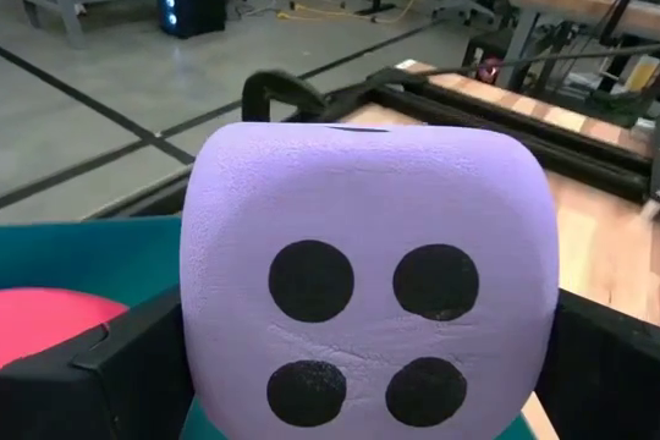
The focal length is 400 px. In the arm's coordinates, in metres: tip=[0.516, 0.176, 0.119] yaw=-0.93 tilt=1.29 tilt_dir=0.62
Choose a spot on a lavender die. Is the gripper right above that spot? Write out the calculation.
Lavender die: at (369, 269)
Going straight down, the gripper lands at: (364, 293)
Error right in the image ≈ -0.004 m
Error up in the image ≈ -0.022 m (measured in the arm's xy plane; from this camera angle, the point appears above the landing spot)
Image right, in the arm's axes = (cos(yaw), sin(yaw)) = (cos(-0.93), sin(-0.93)) = (0.598, -0.802)
Image up, in the arm's axes = (-sin(yaw), cos(yaw)) = (0.802, 0.598)
Move = error right × image right + error up × image up = -0.004 × (0.598, -0.802) + (-0.022) × (0.802, 0.598) = (-0.020, -0.010) m
Target = tip + move = (0.516, 0.176) + (-0.020, -0.010) = (0.496, 0.166) m
Length of the move = √((-0.020)² + (-0.010)²) = 0.022 m
Lined up (within 0.02 m)? 0.022 ≥ 0.02, so no
